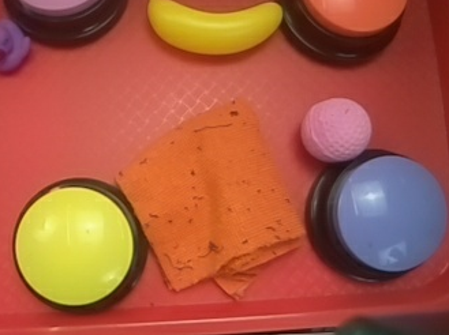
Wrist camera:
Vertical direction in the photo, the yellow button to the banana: up.
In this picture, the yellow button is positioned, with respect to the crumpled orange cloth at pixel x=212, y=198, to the left.
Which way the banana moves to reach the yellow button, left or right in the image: left.
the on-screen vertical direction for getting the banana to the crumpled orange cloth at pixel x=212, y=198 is down
